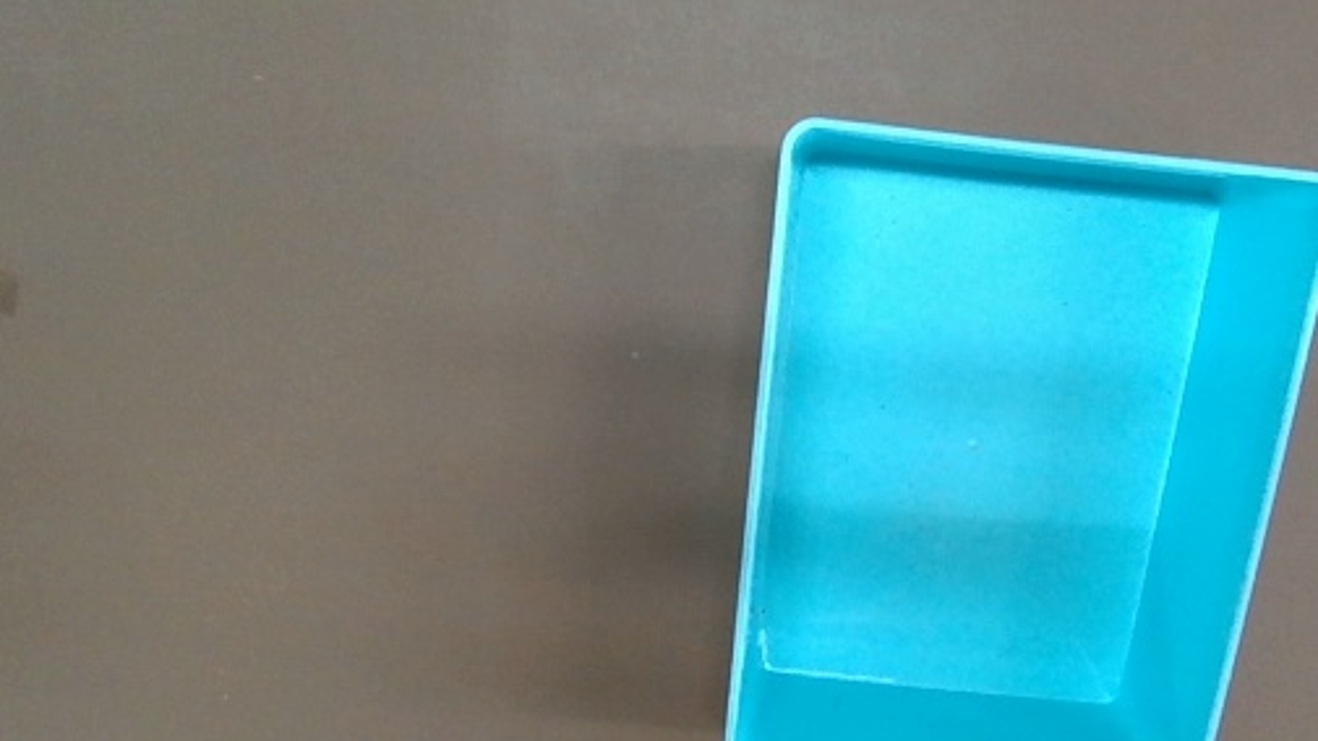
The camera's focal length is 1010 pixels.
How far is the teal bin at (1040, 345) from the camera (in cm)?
50.9
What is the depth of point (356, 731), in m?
0.61
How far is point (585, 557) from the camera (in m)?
0.58
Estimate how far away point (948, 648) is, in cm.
59.5
